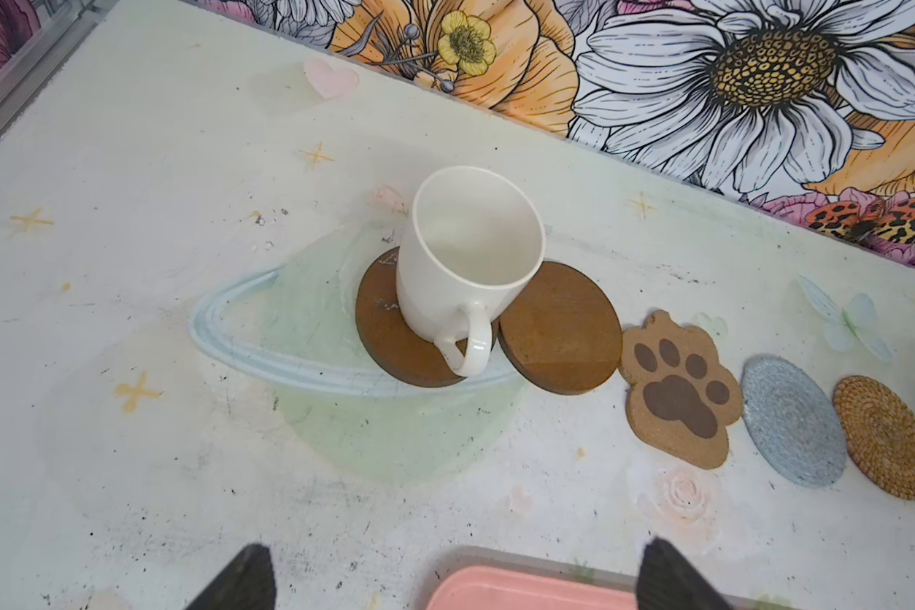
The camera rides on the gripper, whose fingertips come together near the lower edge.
1. Where does the brown coaster at 383,326 sit, left or right, with respect to the gripper?
left
2. lateral offset of the paw-shaped coaster at 678,387 from the gripper fingers?
18.7 centimetres to the right
3. Ignoring left-right and up-down, how far ahead of the fingers along the approach axis is the grey woven coaster at 789,417?
27.4 centimetres
4. Would the gripper still be short of the brown coaster at 383,326 after advancing 20 centimetres in the direction it points? Yes or no?
yes
5. Looking down the gripper's axis, how far ahead of the tips is the paw-shaped coaster at 678,387?
27.1 centimetres
6. How far does the grey woven coaster at 789,417 sit to either side of the jaws?
29.4 centimetres to the right
